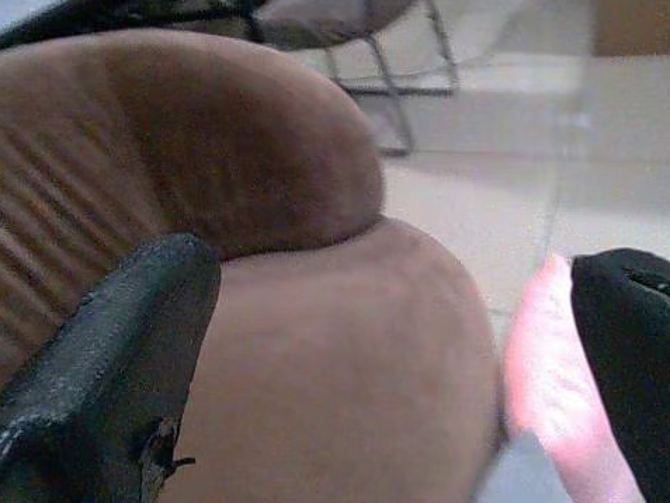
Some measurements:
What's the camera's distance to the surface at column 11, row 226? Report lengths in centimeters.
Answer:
69.0
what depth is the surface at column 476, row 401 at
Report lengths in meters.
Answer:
0.586
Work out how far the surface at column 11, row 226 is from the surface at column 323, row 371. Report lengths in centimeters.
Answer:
41.0
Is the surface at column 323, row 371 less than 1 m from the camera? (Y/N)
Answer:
Y
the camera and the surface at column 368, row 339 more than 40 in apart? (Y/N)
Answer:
N
